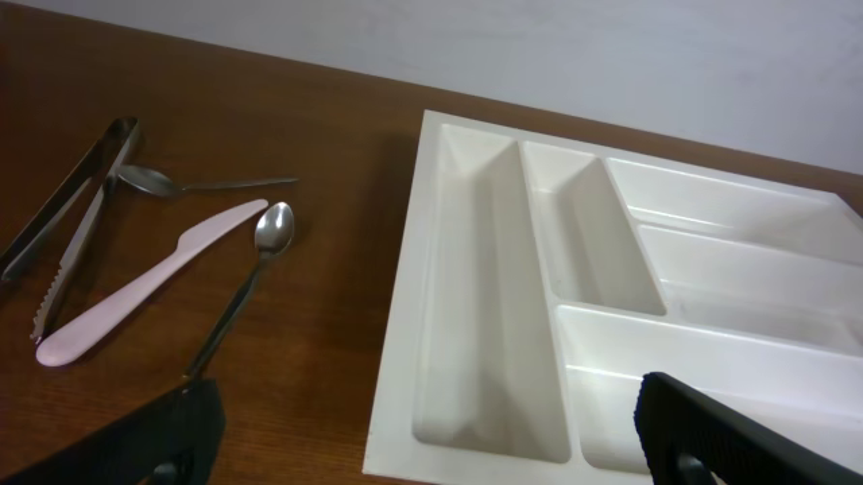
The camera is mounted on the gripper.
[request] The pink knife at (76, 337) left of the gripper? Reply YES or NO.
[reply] YES
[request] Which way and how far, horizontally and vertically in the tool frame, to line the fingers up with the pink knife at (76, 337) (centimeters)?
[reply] left 19.0; down 7.5
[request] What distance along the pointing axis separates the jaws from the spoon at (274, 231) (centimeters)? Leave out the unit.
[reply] 20.9
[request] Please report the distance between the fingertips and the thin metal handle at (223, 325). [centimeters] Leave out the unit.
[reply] 20.8
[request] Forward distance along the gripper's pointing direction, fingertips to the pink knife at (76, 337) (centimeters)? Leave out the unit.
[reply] 11.4
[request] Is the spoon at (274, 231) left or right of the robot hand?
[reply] left
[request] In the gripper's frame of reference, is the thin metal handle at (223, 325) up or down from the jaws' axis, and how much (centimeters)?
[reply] down 8.7
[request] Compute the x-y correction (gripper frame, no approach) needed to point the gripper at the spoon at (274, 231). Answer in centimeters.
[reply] left 11.1; down 5.5
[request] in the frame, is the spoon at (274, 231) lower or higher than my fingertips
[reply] higher
